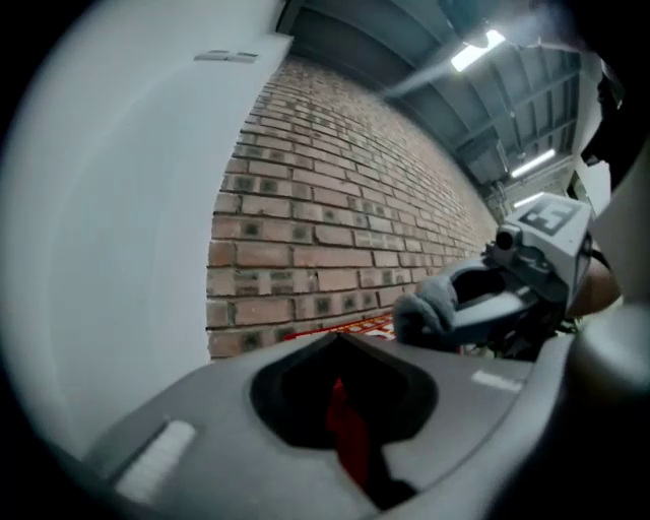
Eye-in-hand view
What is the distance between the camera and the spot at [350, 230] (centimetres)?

Around 44.1 cm.

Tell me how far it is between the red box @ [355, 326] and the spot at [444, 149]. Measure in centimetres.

Around 269.9 cm.

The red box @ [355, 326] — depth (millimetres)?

Around 321 mm.

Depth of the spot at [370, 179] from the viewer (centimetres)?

Around 54.8 cm.

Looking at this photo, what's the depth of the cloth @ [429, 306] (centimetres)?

Around 8.9 cm.

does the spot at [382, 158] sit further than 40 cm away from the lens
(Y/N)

Y.

